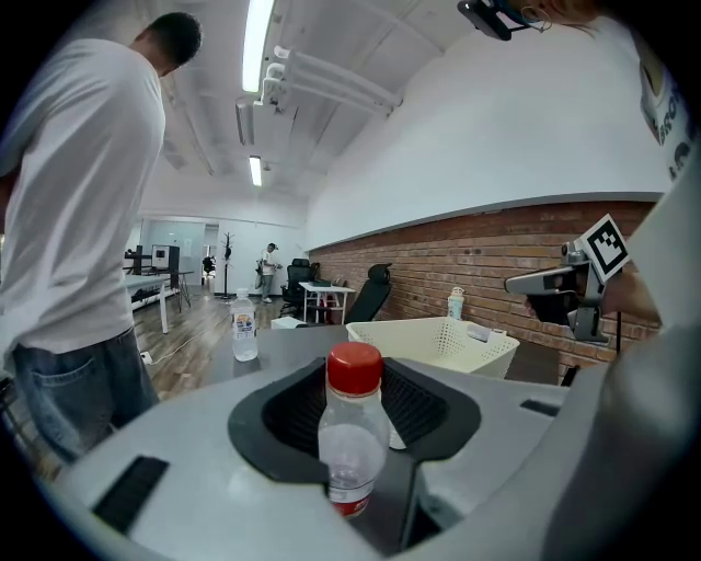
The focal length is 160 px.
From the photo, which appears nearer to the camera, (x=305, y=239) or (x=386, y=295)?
(x=386, y=295)

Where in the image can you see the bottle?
(351, 433)

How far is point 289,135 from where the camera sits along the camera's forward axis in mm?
1764

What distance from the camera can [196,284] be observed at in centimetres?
368.8

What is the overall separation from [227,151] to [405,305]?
463.2 cm

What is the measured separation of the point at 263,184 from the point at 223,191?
1.13 m

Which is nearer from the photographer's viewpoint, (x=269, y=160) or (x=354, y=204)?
(x=354, y=204)

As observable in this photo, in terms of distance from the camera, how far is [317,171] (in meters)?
3.30

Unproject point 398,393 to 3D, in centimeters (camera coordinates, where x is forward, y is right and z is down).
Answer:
(7.6, 2.5, 6.2)

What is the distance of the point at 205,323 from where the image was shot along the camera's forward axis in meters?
2.06

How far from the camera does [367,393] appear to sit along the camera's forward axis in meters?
0.09

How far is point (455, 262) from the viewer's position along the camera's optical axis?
98.5cm

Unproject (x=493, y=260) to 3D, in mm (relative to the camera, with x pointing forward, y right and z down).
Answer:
(761, 798, -104)

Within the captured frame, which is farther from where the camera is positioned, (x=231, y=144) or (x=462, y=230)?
(x=231, y=144)

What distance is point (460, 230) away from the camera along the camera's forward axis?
94.5 centimetres

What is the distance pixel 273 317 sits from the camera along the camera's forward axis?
114.19 inches

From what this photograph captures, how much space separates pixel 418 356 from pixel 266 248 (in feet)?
15.65

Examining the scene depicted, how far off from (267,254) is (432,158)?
4.27 meters
